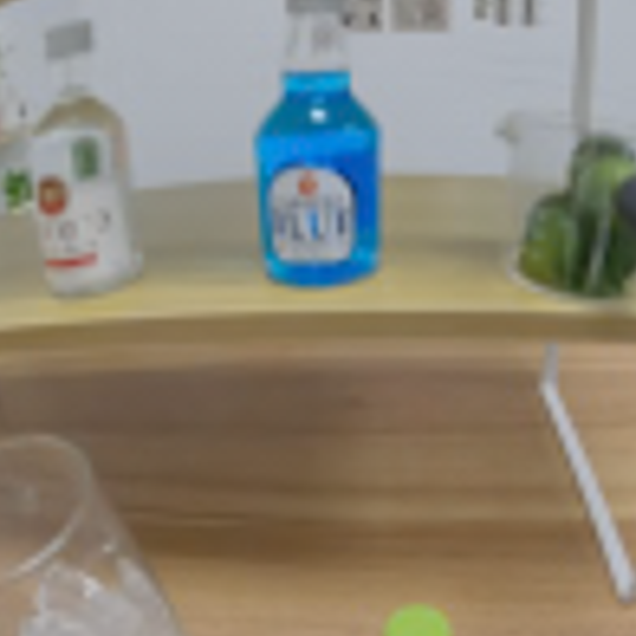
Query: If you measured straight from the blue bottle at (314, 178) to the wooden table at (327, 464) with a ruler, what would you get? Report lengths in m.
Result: 0.222 m
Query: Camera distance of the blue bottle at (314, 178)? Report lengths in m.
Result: 0.166 m
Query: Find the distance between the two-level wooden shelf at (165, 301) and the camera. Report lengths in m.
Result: 0.183 m
